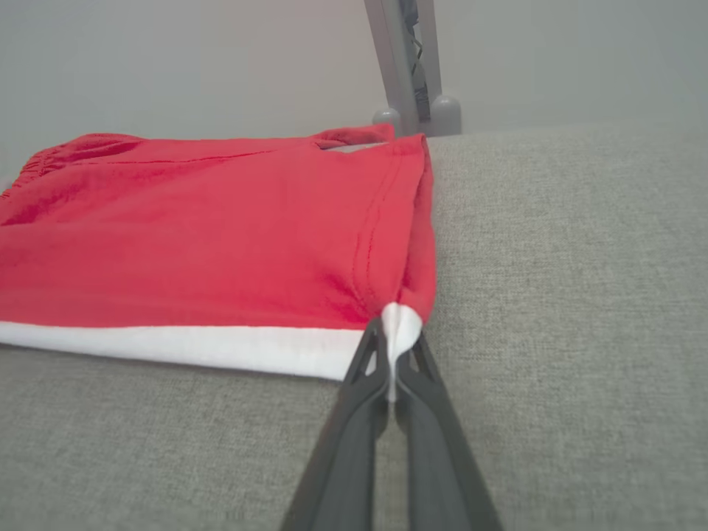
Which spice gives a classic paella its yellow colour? Saffron
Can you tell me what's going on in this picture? A dark gripper is pinching the corner of a folded piece of red and white fabric lying on a grey textured surface.
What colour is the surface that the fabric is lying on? The surface is grey.
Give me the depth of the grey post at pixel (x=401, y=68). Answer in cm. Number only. 43.4
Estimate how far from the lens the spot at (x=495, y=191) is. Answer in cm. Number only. 18.2
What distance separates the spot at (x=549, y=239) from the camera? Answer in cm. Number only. 15.1
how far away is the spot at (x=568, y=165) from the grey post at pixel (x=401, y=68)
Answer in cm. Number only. 31.2
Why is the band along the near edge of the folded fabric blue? The band along the near edge isn't blue, it's white.
